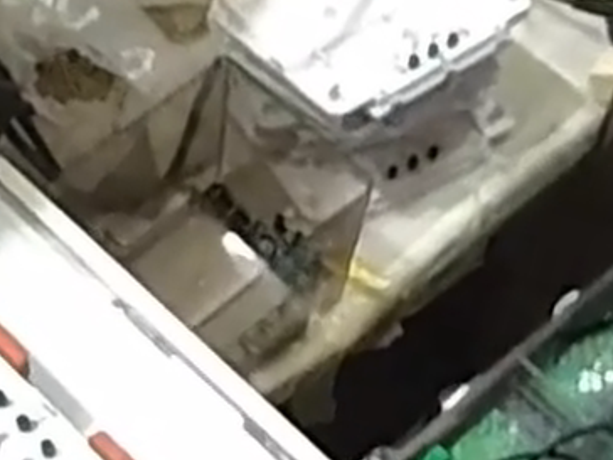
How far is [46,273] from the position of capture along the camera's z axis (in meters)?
0.741

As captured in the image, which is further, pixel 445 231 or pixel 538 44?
pixel 538 44

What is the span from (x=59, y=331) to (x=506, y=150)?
41.8 centimetres

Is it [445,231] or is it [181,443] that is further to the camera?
[445,231]

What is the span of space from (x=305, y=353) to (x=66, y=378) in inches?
9.20

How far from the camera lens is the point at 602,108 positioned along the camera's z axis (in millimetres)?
1021

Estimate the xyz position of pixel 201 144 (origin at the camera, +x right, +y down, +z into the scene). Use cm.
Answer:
(-7.9, -6.4, 97.2)

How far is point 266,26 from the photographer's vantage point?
2.995 feet

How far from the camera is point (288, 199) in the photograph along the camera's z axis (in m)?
0.926

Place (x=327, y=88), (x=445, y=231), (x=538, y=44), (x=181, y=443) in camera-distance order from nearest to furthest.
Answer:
(x=181, y=443) → (x=327, y=88) → (x=445, y=231) → (x=538, y=44)

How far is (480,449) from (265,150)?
32.3 cm

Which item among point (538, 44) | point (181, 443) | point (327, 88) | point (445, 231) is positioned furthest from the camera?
point (538, 44)

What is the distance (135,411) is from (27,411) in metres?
0.086

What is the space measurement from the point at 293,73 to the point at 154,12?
20.0cm

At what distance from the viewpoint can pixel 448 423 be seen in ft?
3.520

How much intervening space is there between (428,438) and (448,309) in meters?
0.391

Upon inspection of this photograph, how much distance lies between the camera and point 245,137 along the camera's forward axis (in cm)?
94.1

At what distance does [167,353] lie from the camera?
726 millimetres

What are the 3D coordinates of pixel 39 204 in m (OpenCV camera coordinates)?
(-0.162, -0.016, 0.777)

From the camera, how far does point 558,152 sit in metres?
1.012

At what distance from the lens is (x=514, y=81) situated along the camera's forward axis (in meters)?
1.016

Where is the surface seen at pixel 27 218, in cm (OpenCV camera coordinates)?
(-16.6, -0.7, 76.4)
